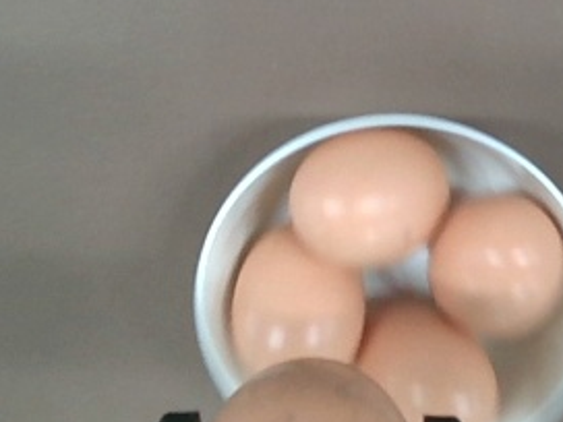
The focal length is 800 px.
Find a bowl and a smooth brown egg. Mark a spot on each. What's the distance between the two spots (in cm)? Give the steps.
Bowl: at (543, 371), depth ≈ 25.1 cm
Smooth brown egg: at (301, 305), depth ≈ 24.3 cm
Difference across the image ≈ 7.8 cm
Depth difference = 25.1 − 24.3 = 0.8 cm
Distance = √(difference across the image² + depth difference²) = √(7.8² + 0.8²) = 7.8 cm
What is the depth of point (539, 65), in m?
0.265
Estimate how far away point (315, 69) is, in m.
0.268
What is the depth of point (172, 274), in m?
0.292
